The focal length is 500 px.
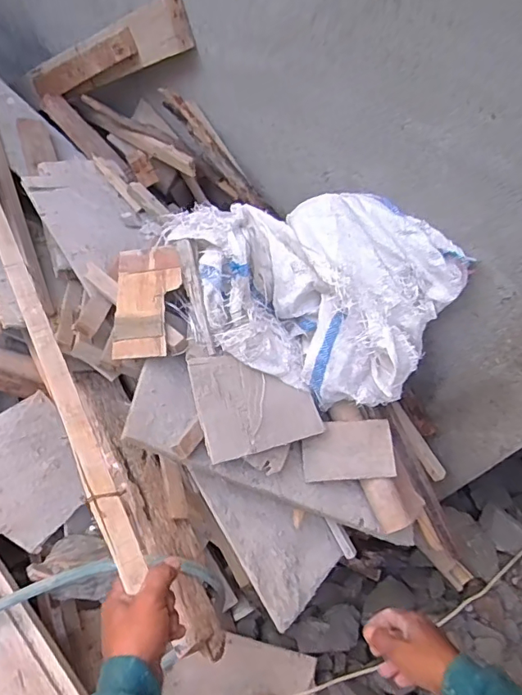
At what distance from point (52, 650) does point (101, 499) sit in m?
0.489

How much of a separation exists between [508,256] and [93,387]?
77.4 centimetres

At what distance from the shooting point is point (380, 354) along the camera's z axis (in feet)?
2.622

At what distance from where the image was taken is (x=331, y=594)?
125.3cm

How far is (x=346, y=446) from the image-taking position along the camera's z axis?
3.030ft

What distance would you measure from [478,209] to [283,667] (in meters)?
1.061

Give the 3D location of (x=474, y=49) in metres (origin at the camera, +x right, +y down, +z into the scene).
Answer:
(0.256, -0.358, 0.616)

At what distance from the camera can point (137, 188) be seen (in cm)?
101.5

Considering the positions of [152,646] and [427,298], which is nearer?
[152,646]

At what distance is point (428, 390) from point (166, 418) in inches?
21.38

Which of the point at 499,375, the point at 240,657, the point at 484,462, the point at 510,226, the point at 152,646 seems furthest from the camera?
the point at 240,657

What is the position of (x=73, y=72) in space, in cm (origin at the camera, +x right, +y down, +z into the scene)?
(-41.8, -61.1, 109.4)

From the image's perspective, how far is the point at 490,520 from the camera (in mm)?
1317

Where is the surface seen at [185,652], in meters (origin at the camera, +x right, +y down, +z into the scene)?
(-0.111, 0.449, 0.714)

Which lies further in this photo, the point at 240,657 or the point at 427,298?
the point at 240,657

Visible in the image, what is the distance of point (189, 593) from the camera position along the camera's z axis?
2.462 feet

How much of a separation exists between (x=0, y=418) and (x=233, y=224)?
57.7cm

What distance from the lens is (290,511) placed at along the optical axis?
946mm

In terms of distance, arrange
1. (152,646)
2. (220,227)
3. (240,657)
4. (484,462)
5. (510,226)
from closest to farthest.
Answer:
(152,646), (510,226), (220,227), (484,462), (240,657)

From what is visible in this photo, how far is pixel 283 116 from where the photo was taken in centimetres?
90.1

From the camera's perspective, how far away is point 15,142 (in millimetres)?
1079

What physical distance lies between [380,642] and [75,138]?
1.205 meters

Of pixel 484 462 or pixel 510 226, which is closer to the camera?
pixel 510 226
